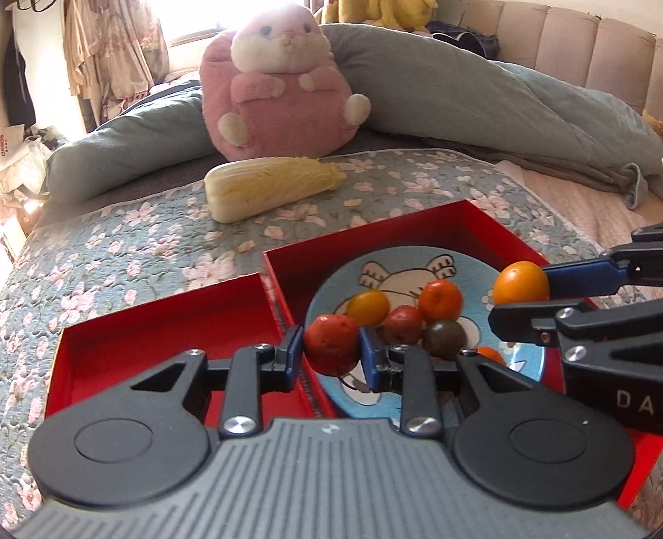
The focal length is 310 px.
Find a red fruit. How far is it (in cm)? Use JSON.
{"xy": [332, 347], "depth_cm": 14.0}
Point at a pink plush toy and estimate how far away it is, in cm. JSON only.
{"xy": [277, 96], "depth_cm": 49.2}
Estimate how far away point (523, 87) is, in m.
0.561
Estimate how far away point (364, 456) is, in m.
0.048
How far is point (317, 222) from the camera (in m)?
0.401
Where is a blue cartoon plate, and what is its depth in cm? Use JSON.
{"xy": [399, 272], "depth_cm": 31.1}
